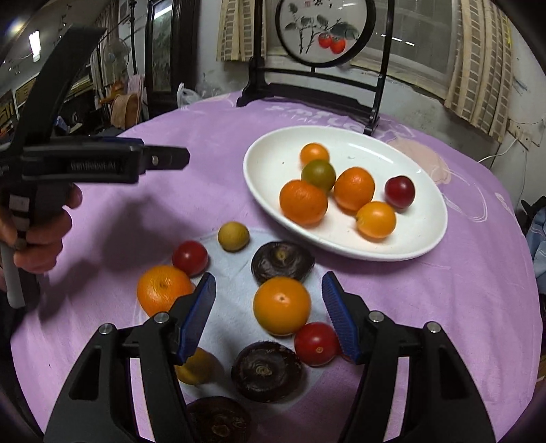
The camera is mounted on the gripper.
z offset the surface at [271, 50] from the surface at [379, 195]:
68.8cm.
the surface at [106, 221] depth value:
20.2cm.
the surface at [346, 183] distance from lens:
19.3cm.
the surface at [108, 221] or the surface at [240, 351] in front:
The surface at [240, 351].
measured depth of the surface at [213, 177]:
25.9cm.
